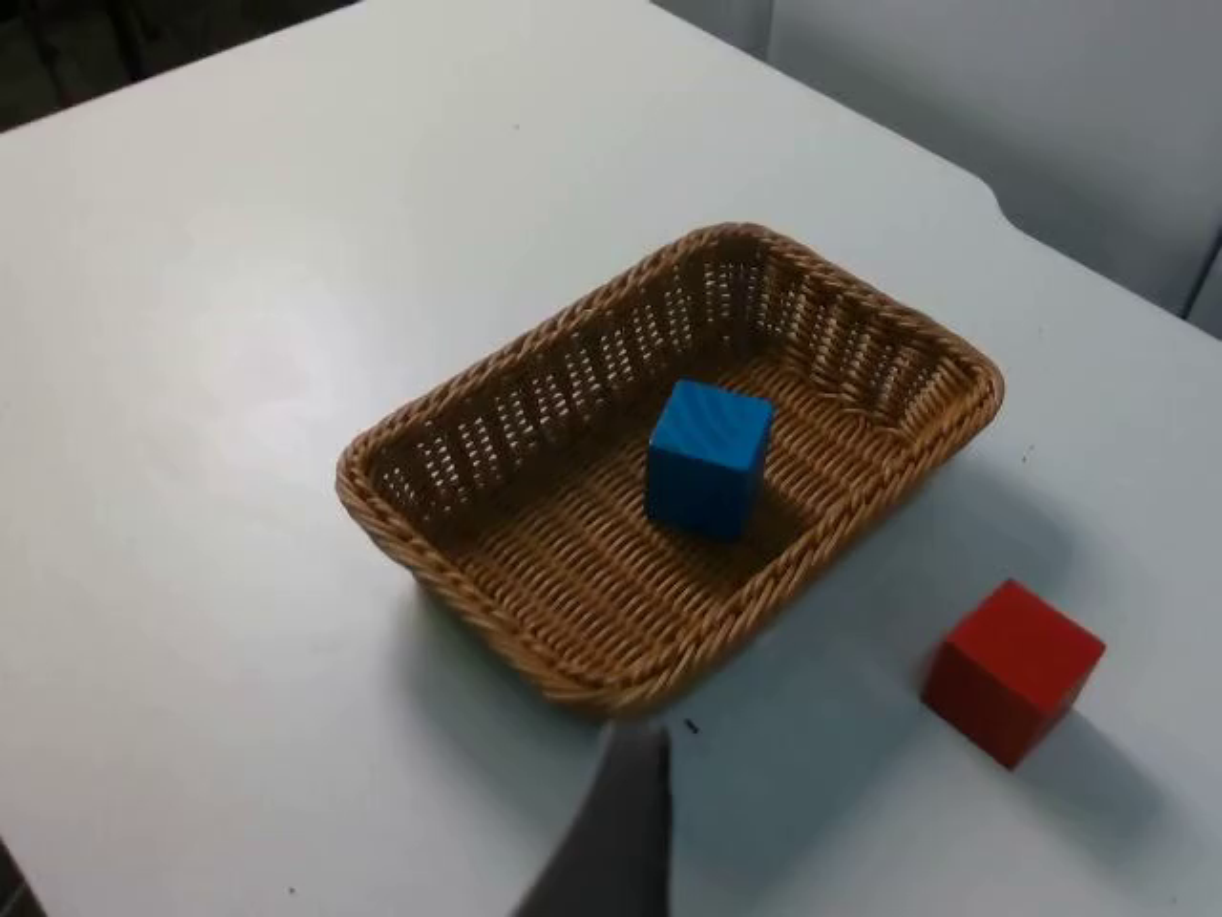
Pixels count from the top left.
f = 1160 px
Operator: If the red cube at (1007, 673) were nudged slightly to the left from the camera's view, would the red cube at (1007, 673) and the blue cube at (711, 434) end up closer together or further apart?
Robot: Closer together
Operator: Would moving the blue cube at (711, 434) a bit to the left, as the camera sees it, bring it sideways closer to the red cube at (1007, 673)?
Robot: No
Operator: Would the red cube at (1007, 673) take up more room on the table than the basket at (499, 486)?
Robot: No
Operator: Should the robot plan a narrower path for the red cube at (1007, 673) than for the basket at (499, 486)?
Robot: Yes
